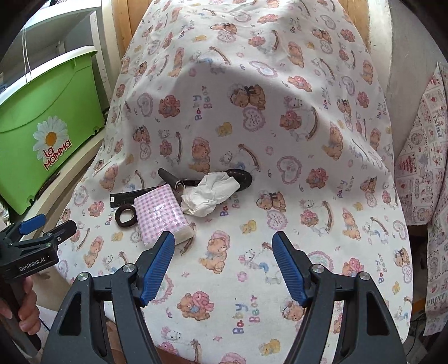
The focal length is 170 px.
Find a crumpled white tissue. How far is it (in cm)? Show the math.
Position in the image: (208, 194)
Endpoints: (200, 181), (216, 206)
Apparent size = sqrt((216 - 200)^2 + (206 - 181)^2) = 30 px
Physical size ≈ 3.6 cm
Depth = focal length * physical size / apparent size = 170 * 3.6 / 30 = 20.4 cm
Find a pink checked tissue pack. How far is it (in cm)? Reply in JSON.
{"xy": [161, 217], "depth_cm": 17.2}
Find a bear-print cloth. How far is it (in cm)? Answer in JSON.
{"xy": [280, 156], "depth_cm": 19.4}
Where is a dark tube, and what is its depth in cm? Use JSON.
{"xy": [170, 177], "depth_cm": 20.9}
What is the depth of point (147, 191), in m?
0.23
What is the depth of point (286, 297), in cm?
13.0
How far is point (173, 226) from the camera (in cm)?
16.4
